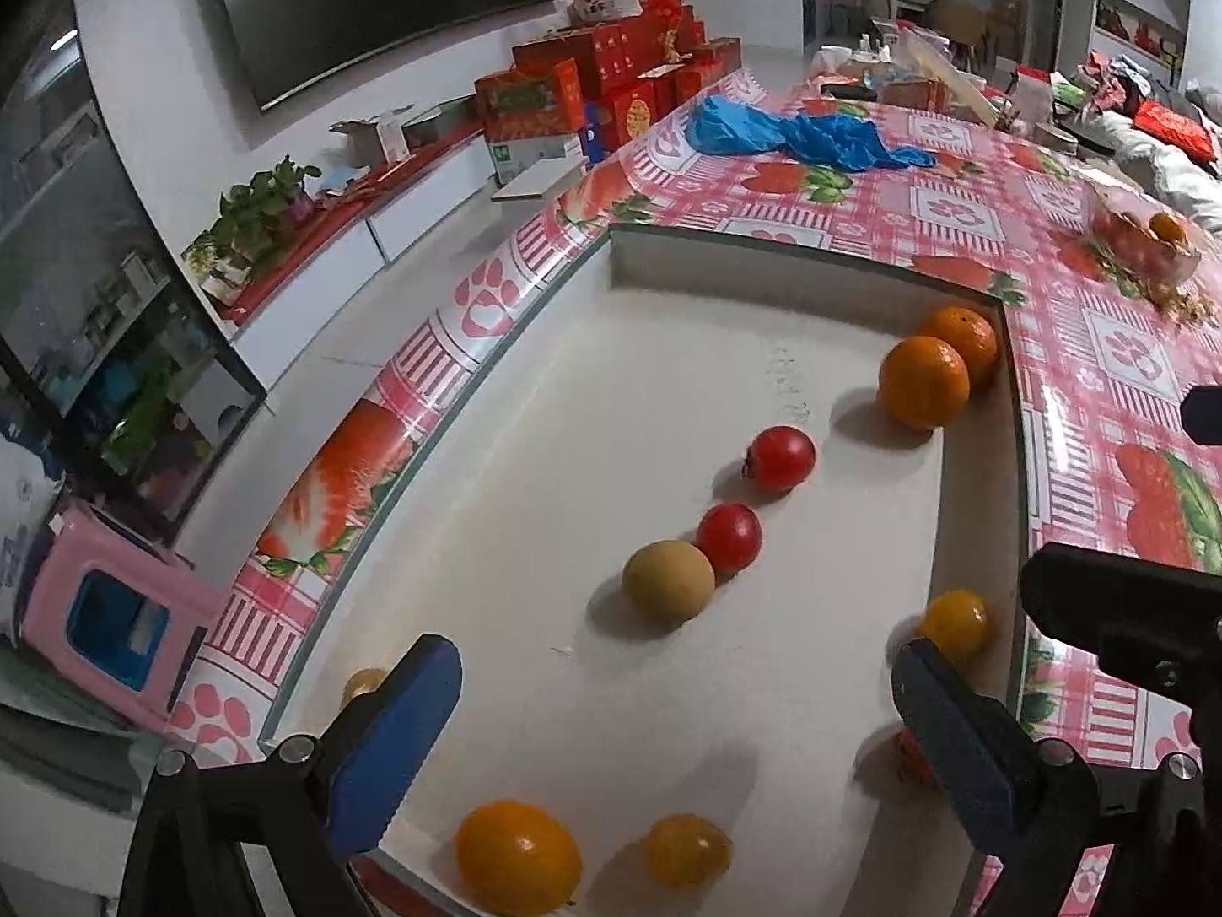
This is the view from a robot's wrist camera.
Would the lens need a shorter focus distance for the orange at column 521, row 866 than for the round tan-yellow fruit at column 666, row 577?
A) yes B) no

A)

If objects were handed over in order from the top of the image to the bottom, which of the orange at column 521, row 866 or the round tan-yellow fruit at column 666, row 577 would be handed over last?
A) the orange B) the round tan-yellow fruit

A)

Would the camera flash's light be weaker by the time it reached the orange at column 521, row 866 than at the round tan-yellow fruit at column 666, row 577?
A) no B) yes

A)

